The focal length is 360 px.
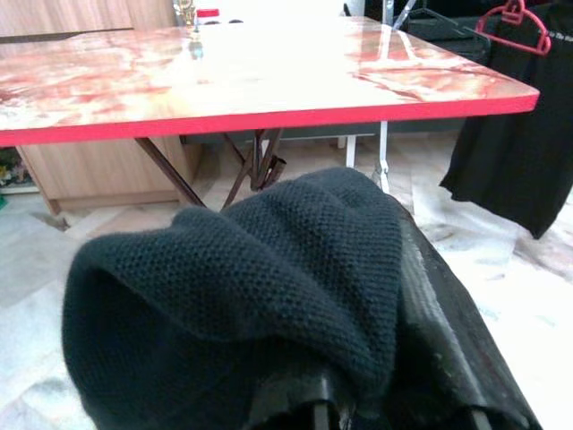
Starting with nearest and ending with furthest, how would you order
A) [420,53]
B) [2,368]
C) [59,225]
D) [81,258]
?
[81,258]
[420,53]
[2,368]
[59,225]

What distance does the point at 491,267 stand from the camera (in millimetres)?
1153

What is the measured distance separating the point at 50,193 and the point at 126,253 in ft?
5.427

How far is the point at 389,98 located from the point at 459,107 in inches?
3.17

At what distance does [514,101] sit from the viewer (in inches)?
16.31

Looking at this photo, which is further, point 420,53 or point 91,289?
point 420,53

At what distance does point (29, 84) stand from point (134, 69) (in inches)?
6.41

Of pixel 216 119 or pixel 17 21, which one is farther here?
pixel 17 21

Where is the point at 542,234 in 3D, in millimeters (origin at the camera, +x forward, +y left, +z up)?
(1184, -852, -88)

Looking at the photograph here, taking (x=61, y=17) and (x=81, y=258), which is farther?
(x=61, y=17)

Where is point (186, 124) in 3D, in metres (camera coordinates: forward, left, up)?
(0.412, 0.114, 0.096)

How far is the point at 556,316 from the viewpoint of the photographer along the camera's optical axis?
0.985 metres

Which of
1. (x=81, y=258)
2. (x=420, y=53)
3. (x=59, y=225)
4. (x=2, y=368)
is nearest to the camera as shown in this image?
(x=81, y=258)

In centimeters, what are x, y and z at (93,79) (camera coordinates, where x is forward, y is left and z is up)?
(58.5, 31.4, 21.0)

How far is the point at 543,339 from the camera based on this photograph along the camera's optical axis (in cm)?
93.2

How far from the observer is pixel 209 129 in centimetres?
41.6

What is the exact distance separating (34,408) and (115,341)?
105.1 centimetres

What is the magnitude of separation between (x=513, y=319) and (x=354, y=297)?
1156 mm

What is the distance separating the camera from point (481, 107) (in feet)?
1.367

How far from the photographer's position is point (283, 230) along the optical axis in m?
0.062

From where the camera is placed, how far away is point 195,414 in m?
0.076

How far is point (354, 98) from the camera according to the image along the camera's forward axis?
42.9 cm

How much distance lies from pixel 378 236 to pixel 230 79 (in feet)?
1.722
